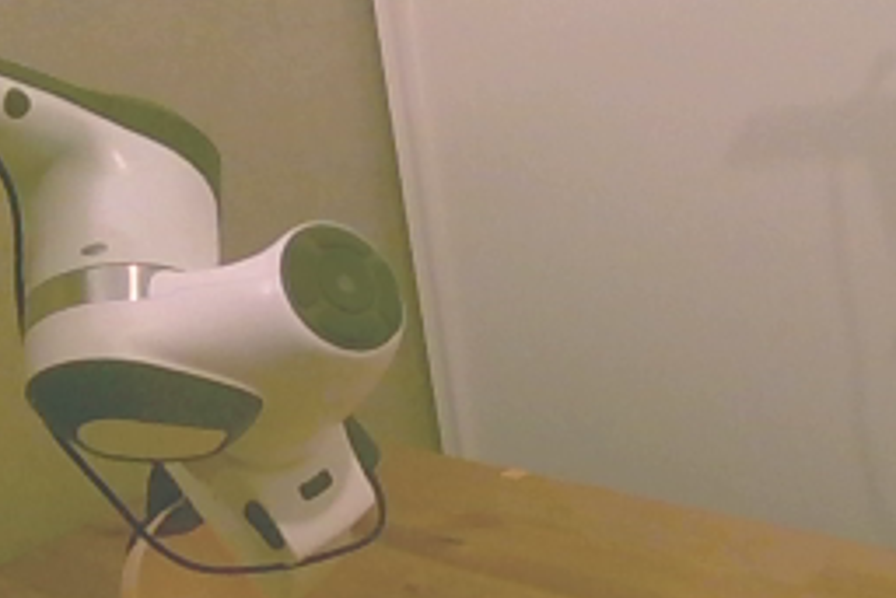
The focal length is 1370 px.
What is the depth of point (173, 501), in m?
0.878
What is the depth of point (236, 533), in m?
0.810
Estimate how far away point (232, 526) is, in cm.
81.0
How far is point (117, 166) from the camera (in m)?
0.667
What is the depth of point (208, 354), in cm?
63.7
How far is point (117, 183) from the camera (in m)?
0.663
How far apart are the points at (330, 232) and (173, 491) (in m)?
0.278
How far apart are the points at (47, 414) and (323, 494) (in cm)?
17.6
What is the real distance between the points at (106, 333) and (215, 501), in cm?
21.6
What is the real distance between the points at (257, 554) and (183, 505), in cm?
8.0
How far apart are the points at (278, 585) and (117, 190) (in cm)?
26.8
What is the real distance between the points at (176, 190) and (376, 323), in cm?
12.2
